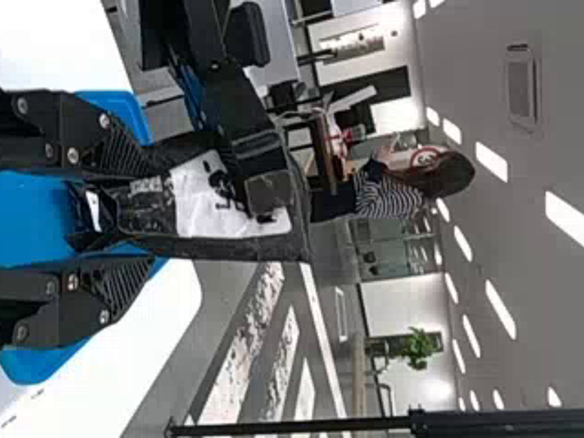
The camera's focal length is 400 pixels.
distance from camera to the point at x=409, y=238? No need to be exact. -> About 661 cm.
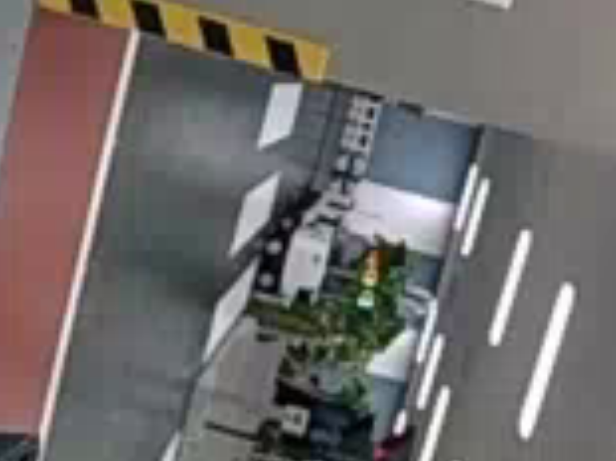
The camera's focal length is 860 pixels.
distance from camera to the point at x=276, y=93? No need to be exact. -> About 711 cm.
